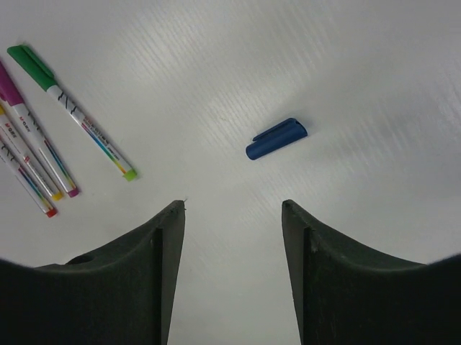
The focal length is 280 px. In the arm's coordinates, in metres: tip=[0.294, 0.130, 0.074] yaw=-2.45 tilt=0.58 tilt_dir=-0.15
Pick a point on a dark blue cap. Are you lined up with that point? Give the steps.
Dark blue cap: pixel (275, 139)
Going straight down, the gripper lands at: (266, 163)
Gap right in the picture ≈ 0.008 m
Gap up in the picture ≈ 0.022 m
Picture right, in the arm's axes = (cos(yaw), sin(yaw)) = (cos(-2.45), sin(-2.45)) = (-0.770, -0.638)
Picture up, in the arm's axes = (-sin(yaw), cos(yaw)) = (0.638, -0.770)
Move = gap right × picture right + gap up × picture up = 0.008 × (-0.770, -0.638) + 0.022 × (0.638, -0.770) = (0.008, -0.022) m
Target = tip + move = (0.294, 0.130) + (0.008, -0.022) = (0.302, 0.108) m
Length of the move = √(0.008² + (-0.022)²) = 0.023 m
Lined up (within 0.02 m)? 0.023 ≥ 0.02, so no
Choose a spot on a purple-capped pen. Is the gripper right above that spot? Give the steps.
Purple-capped pen: pixel (40, 141)
Going straight down, the gripper lands at: (266, 163)
Gap right in the picture ≈ -0.221 m
Gap up in the picture ≈ -0.010 m (measured in the arm's xy plane; from this camera angle, the point appears above the landing spot)
Picture right, in the arm's axes = (cos(yaw), sin(yaw)) = (cos(-2.45), sin(-2.45)) = (-0.770, -0.638)
Picture up, in the arm's axes = (-sin(yaw), cos(yaw)) = (0.638, -0.770)
Move = gap right × picture right + gap up × picture up = -0.221 × (-0.770, -0.638) + (-0.010) × (0.638, -0.770) = (0.164, 0.149) m
Target = tip + move = (0.294, 0.130) + (0.164, 0.149) = (0.458, 0.279) m
Length of the move = √(0.164² + 0.149²) = 0.222 m
Lined up (within 0.02 m)? 0.222 ≥ 0.02, so no
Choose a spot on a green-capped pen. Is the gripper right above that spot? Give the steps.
Green-capped pen: pixel (79, 118)
Going straight down, the gripper lands at: (266, 163)
Gap right in the picture ≈ -0.160 m
Gap up in the picture ≈ 0.018 m
Picture right, in the arm's axes = (cos(yaw), sin(yaw)) = (cos(-2.45), sin(-2.45)) = (-0.770, -0.638)
Picture up, in the arm's axes = (-sin(yaw), cos(yaw)) = (0.638, -0.770)
Move = gap right × picture right + gap up × picture up = -0.160 × (-0.770, -0.638) + 0.018 × (0.638, -0.770) = (0.135, 0.088) m
Target = tip + move = (0.294, 0.130) + (0.135, 0.088) = (0.429, 0.218) m
Length of the move = √(0.135² + 0.088²) = 0.161 m
Lined up (within 0.02 m)? 0.161 ≥ 0.02, so no
